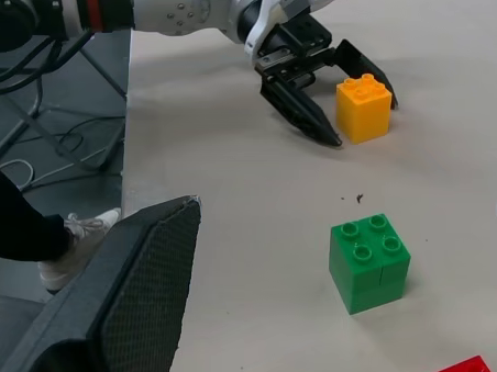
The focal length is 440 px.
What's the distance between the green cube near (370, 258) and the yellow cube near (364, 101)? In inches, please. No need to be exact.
5 inches

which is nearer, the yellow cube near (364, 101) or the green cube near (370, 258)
the green cube

